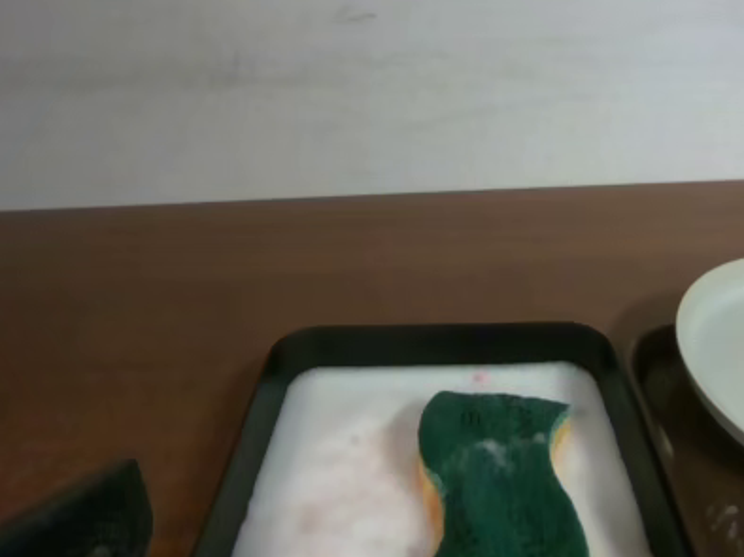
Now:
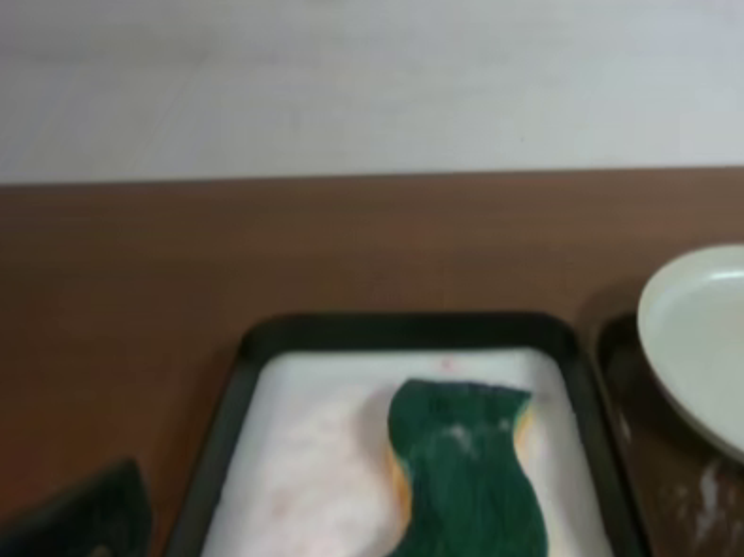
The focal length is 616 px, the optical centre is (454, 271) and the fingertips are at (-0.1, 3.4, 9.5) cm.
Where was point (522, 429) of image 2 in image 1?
[558, 443]
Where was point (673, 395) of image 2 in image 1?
[717, 408]
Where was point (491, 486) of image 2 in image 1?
[527, 502]
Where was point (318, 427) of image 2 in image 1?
[347, 442]
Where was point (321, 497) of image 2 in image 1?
[351, 514]
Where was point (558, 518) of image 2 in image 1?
[599, 535]
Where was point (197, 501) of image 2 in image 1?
[221, 516]
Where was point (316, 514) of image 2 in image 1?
[345, 531]
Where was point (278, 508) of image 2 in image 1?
[306, 525]
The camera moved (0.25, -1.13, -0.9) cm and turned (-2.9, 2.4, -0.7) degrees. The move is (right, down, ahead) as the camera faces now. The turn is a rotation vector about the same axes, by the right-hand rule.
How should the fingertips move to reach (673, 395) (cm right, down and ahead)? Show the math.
Same point in image 1: (717, 408)
Lens distortion: small
With the camera's turn undone = (717, 408) rotated by (2.9, -2.4, 0.7) degrees = (683, 377)
Parallax in y = 377 − 395 = -18 px
Pixels from centre = 377 − 271 = 106 px
Depth = (focal length × move down − pixels from centre × move ahead) / parallax = (616 × (-1.13) − 106 × (-0.9)) / (-18) = (-696.08 − (-95.4)) / (-18) = -600.68 / (-18) = 33.4 cm
Right of the camera = (x − centre x) × depth / focal length = (673 − 454) × 33.4 / 616 = 11.9 cm
Down from the camera = (y − centre y) × depth / focal length = (395 − 271) × 33.4 / 616 = 6.7 cm
From the fingertips = (right, down, depth) − fingertips = (11.9, 6.7, 33.4) − (-0.1, 3.4, 9.5) = (12.0, 3.3, 23.9) cm
Between the fingers? no
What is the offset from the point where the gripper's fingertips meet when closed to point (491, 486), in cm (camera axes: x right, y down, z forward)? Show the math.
Same point in image 1: (527, 502)
Lens distortion: small
With the camera's turn undone = (527, 502) rotated by (2.9, -2.4, 0.7) degrees = (497, 467)
Parallax in y = 467 − 486 = -19 px
Pixels from centre = 467 − 271 = 196 px
Depth = (focal length × move down − pixels from centre × move ahead) / parallax = (616 × (-1.13) − 196 × (-0.9)) / (-19) = (-696.08 − (-176.4)) / (-19) = -519.68 / (-19) = 27.4 cm
Right of the camera = (x − centre x) × depth / focal length = (491 − 454) × 27.4 / 616 = 1.6 cm
Down from the camera = (y − centre y) × depth / focal length = (486 − 271) × 27.4 / 616 = 9.6 cm
From the fingertips = (right, down, depth) − fingertips = (1.6, 9.6, 27.4) − (-0.1, 3.4, 9.5) = (1.7, 6.2, 17.9) cm
Between the fingers? no
